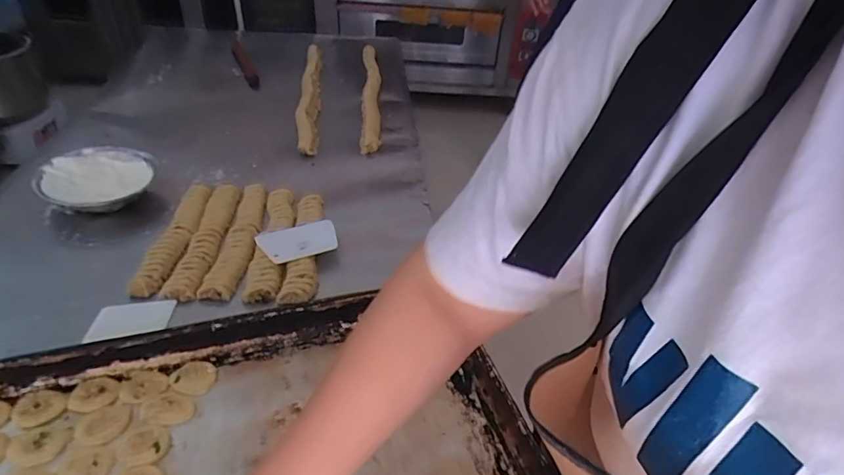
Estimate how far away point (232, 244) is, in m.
0.85
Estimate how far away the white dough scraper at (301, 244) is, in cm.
83.1
